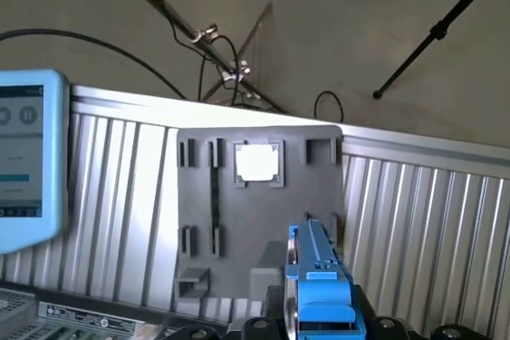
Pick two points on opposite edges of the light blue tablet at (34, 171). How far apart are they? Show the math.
True size ≈ 21.1 cm
Edge pixels: (34, 71), (34, 243)
Size in pixels = 243 − 71 = 172 px
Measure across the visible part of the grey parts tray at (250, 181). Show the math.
True size ≈ 20.5 cm
Edge pixels: (179, 215), (342, 212)
Size in pixels = √((342 − 179)² + (215 − 212)²) = 163 px
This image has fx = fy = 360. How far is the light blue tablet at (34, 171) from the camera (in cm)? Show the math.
Depth = focal length × true size ÷ size in pixels = 360 × 21.1 ÷ 172 = 44.2 cm
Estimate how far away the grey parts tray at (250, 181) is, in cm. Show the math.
Depth = focal length × true size ÷ size in pixels = 360 × 20.5 ÷ 163 = 45.3 cm
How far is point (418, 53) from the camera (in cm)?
93.0
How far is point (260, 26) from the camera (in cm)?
128.6
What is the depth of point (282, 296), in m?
0.123
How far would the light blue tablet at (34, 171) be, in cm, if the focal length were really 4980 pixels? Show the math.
Depth = focal length × true size ÷ size in pixels = 4980 × 21.1 ÷ 172 = 610.9 cm
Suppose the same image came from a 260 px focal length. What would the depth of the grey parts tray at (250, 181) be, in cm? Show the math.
Depth = focal length × true size ÷ size in pixels = 260 × 20.5 ÷ 163 = 32.7 cm
